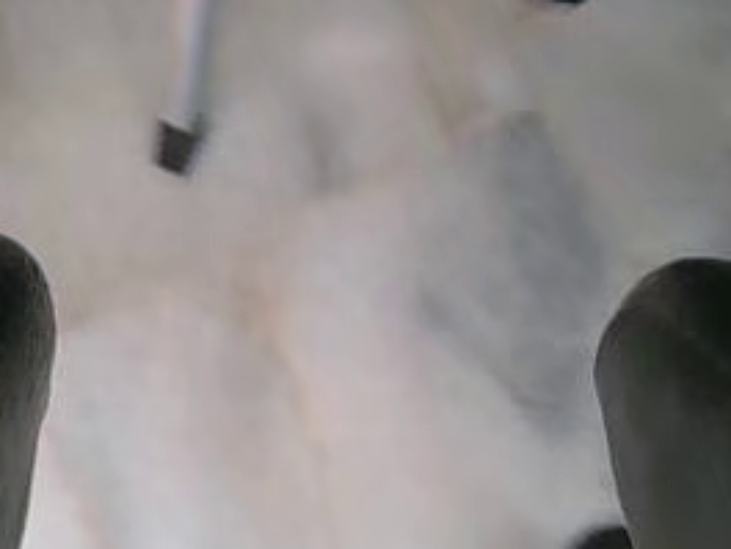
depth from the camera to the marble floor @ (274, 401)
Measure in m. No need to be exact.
~0.63 metres
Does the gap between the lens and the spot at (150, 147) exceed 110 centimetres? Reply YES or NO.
NO
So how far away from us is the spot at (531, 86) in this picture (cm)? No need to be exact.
~67 centimetres
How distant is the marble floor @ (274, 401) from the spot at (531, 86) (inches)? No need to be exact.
~9 inches
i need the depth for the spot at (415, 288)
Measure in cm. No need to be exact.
~65 centimetres
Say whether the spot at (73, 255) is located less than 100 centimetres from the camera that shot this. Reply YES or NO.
YES
